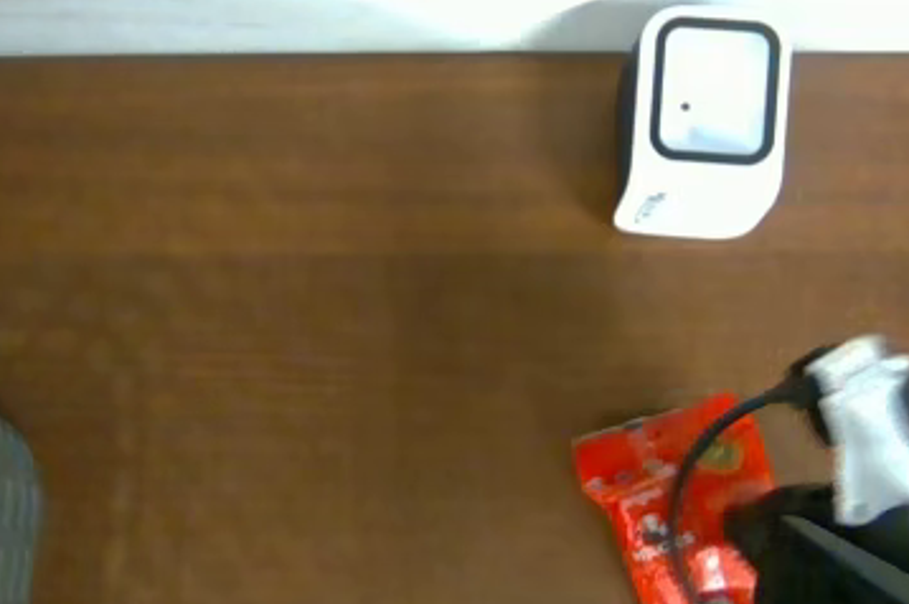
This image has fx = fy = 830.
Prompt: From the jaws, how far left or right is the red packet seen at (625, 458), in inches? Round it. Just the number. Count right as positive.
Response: 6

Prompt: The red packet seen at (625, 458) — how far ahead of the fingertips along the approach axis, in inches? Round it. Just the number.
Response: 12

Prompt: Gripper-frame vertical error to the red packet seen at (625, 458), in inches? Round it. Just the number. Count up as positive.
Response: -9

